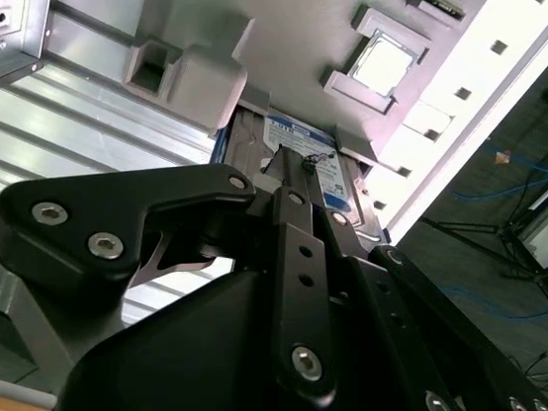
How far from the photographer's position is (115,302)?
2.91 inches

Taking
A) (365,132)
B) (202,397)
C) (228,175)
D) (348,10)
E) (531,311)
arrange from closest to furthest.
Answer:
1. (202,397)
2. (228,175)
3. (348,10)
4. (365,132)
5. (531,311)

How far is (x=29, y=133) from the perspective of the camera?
0.333 metres

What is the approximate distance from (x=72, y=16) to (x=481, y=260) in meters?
1.462

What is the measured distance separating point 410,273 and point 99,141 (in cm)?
30.3

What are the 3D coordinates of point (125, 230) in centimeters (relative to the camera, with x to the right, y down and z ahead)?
(-3.0, 0.5, 7.7)

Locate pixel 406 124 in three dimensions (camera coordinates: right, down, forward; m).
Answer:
(0.109, -0.067, 0.326)

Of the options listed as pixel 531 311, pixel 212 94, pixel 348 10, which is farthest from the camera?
pixel 531 311

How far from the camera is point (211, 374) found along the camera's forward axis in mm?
62

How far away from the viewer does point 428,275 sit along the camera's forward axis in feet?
4.780

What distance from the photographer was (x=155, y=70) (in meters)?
0.282

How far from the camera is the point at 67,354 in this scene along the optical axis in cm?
6.4

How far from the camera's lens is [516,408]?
0.080 metres

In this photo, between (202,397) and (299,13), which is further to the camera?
(299,13)

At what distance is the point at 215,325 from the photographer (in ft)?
0.234

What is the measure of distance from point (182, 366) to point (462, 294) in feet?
5.370

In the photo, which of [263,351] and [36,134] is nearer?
[263,351]

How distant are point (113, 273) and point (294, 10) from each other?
0.842 ft

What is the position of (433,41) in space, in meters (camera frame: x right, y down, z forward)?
(0.115, -0.118, 0.281)

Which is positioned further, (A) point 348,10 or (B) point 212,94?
(A) point 348,10

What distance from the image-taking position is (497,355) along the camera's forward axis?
9.4 centimetres

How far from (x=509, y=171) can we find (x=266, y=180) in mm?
1326

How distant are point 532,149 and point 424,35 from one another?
1.132 m
